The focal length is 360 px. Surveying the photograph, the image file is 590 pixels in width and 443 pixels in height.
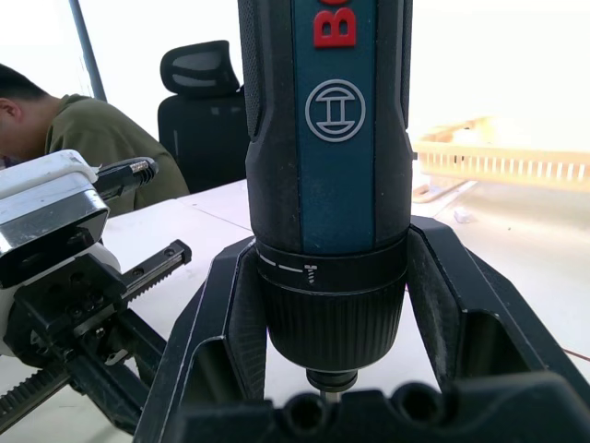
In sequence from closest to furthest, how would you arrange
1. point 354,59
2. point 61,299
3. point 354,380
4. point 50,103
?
point 354,59
point 354,380
point 61,299
point 50,103

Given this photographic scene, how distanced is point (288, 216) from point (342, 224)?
0.011 meters

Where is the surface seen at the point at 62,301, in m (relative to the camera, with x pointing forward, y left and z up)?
(0.139, 0.089, -0.031)

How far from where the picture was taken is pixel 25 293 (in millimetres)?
132

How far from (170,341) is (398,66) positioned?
6.5 cm

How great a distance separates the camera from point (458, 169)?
1.377 ft

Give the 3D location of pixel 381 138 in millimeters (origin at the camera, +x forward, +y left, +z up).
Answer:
(70, -17, 16)

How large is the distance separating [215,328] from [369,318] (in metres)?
0.037

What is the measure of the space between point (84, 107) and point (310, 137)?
3.259ft

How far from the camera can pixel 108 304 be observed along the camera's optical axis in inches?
5.81

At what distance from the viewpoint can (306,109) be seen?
68mm

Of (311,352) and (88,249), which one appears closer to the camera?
(311,352)

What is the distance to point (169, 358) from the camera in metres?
0.060

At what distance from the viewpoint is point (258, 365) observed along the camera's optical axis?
0.257 feet

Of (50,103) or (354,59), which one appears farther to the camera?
(50,103)

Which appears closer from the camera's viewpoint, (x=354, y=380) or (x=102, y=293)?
(x=354, y=380)

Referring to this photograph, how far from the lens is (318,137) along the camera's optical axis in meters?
0.069

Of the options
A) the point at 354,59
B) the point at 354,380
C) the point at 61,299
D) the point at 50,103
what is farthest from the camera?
the point at 50,103

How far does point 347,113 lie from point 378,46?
0.043 ft

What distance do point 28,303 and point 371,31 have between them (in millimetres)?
144

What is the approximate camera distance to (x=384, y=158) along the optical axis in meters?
0.072

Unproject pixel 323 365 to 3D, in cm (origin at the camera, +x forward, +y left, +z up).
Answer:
(8.8, -0.7, -3.5)

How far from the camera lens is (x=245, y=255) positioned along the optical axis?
85 millimetres
